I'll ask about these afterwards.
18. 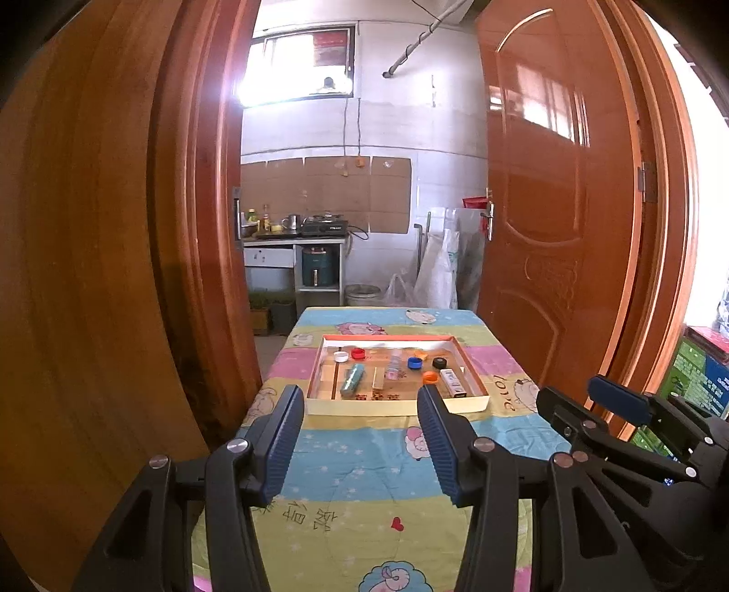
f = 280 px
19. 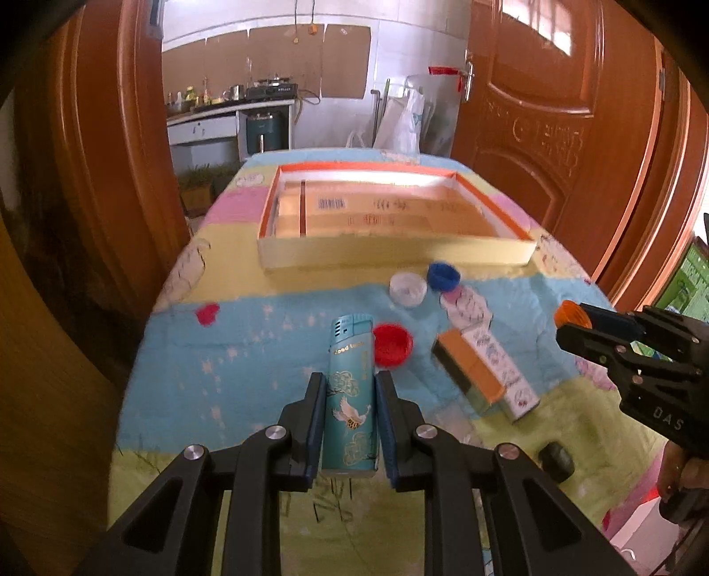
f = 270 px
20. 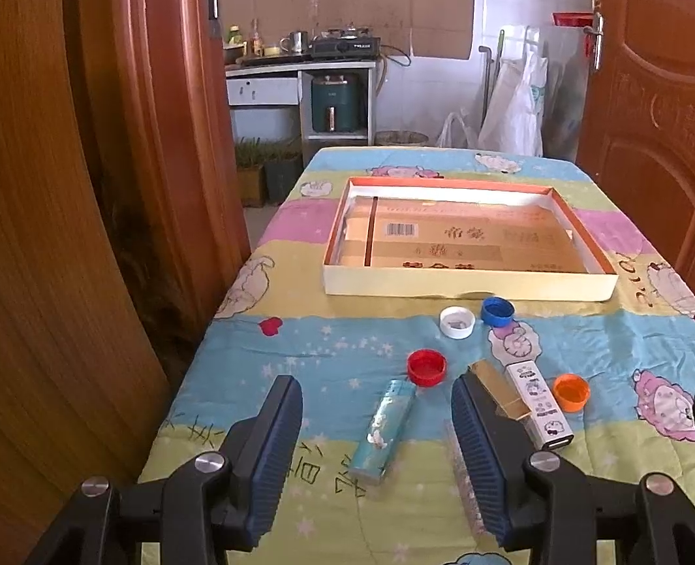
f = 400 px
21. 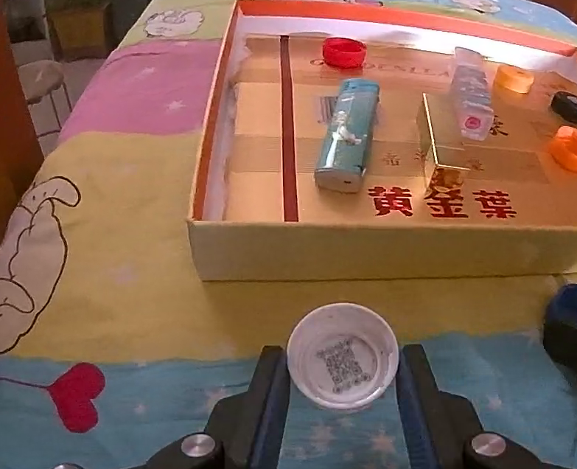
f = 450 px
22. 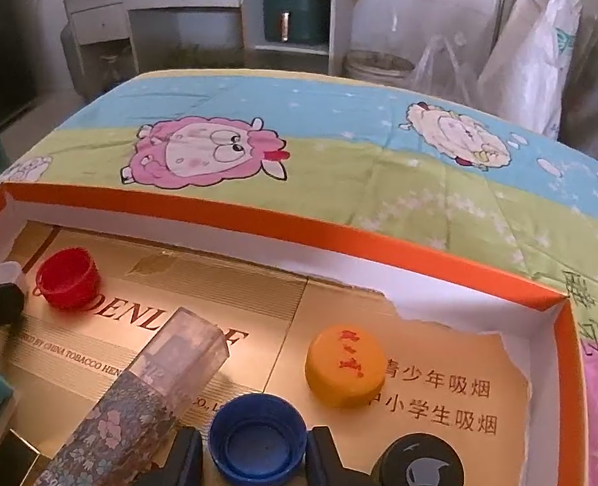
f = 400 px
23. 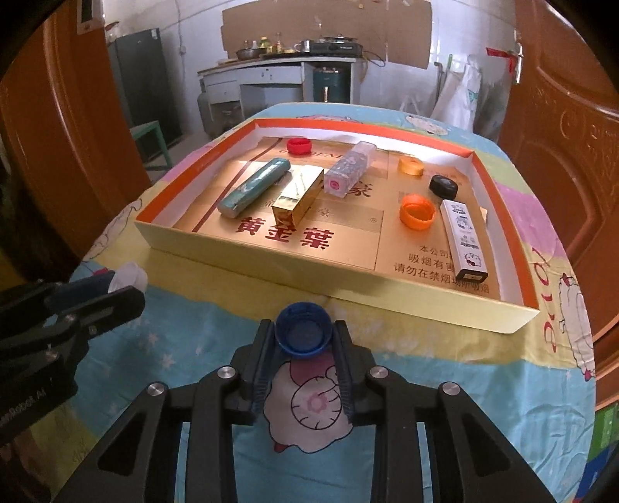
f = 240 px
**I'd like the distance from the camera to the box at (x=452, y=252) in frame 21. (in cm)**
16.7 centimeters

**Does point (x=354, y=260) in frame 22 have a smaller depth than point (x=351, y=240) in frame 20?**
Yes

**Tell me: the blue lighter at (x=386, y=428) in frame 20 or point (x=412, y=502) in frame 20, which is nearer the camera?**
Point (x=412, y=502) in frame 20

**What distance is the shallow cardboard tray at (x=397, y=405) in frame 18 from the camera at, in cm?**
41.6 centimeters

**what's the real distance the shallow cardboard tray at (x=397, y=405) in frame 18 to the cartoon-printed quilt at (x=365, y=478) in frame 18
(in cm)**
13.3 centimeters

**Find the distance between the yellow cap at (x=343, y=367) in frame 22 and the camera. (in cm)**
13.3 centimeters

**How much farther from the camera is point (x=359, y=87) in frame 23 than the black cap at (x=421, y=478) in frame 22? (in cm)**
127.0 centimeters

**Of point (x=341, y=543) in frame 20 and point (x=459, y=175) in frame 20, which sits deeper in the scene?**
Point (x=459, y=175) in frame 20

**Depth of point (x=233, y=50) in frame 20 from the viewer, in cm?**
168.5 centimeters

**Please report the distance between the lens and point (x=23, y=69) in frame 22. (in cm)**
201.0 centimeters

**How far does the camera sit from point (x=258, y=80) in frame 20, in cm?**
165.4 centimeters

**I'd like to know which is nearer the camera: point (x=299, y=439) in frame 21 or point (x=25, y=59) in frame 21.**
Point (x=299, y=439) in frame 21

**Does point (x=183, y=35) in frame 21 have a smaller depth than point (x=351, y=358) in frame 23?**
No

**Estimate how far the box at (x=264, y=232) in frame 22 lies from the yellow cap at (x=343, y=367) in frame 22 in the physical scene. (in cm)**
6.6 centimeters

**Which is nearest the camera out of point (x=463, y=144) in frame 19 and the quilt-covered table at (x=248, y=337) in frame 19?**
The quilt-covered table at (x=248, y=337) in frame 19

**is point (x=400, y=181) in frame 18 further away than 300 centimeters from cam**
No

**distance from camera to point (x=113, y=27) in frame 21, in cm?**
157.8 centimeters

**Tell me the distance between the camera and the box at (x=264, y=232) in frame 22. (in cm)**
17.0 centimeters

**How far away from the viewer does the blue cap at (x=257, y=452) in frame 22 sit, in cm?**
11.3 centimeters

